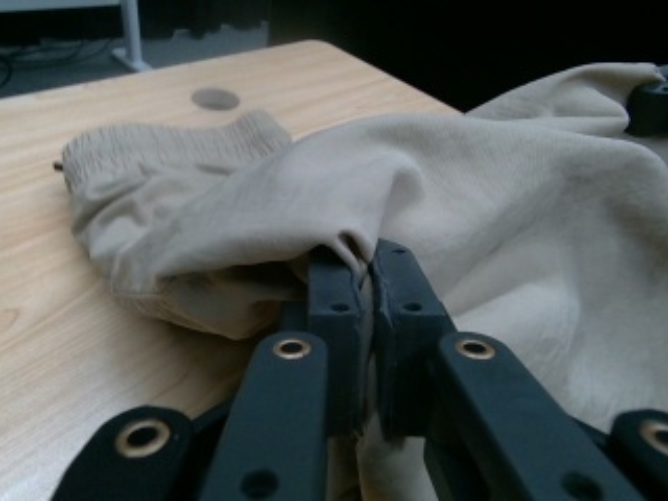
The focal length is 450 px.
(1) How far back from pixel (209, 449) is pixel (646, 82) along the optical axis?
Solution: 0.151 meters
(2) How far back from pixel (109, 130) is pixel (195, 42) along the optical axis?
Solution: 1.903 meters
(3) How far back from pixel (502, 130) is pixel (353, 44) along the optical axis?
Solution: 0.990 meters
